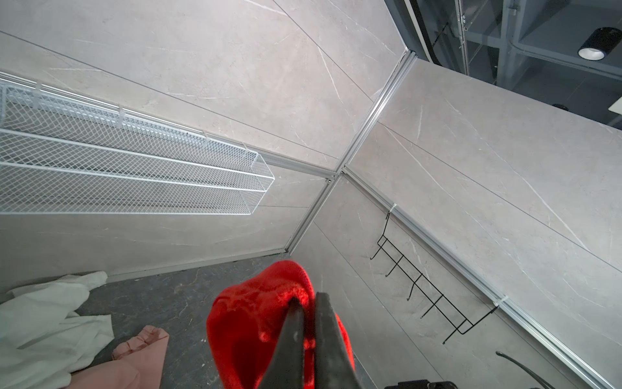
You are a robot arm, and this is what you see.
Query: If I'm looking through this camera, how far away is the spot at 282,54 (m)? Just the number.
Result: 0.528
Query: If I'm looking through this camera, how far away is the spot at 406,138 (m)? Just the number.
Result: 0.810
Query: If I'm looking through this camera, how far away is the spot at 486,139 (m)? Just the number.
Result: 0.657
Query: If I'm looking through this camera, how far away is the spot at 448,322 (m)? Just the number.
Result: 0.671
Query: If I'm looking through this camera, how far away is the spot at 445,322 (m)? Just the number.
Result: 0.676
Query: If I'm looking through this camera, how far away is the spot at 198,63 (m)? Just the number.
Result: 0.433
